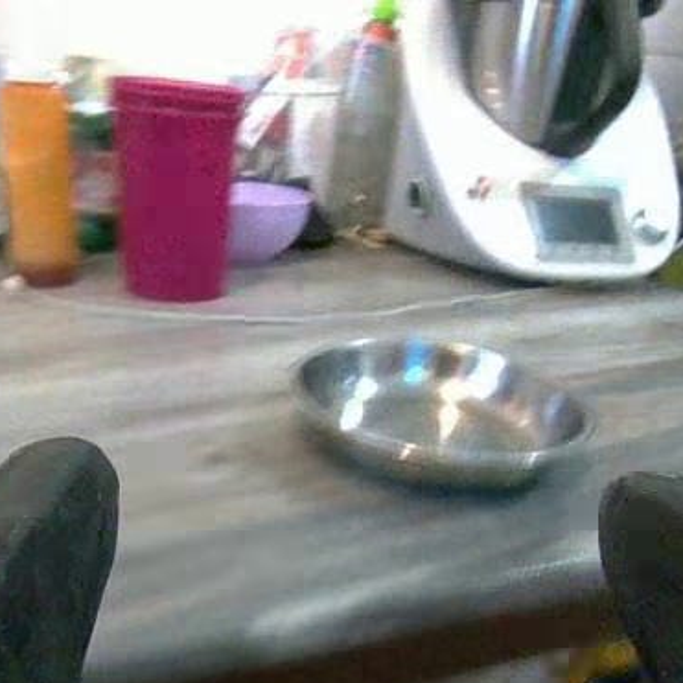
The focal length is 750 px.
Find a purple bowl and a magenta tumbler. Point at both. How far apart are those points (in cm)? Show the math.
Purple bowl: pixel (269, 212), depth ≈ 68.3 cm
Magenta tumbler: pixel (170, 240), depth ≈ 57.0 cm
Offset in the image plane ≈ 9.0 cm
Depth offset = 68.3 - 57.0 = 11.3 cm
Distance = sqrt(offset in the image plane^2 + depth offset^2) = sqrt(9.0^2 + 11.3^2) = 14.4 cm
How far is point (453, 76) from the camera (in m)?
0.747
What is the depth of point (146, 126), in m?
0.531
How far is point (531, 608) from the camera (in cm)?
30.2
